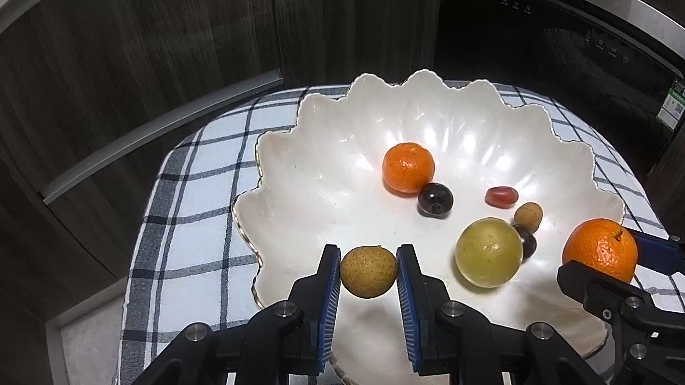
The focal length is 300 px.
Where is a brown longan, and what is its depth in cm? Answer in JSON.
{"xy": [368, 271], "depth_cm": 10.7}
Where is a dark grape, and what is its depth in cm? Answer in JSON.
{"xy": [434, 200], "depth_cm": 22.5}
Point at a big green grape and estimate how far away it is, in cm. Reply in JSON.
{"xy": [489, 252], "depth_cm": 16.8}
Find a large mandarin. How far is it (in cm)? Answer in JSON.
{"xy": [599, 248], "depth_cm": 10.7}
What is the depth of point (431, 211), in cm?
23.0
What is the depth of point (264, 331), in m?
0.064
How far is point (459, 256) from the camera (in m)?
0.181
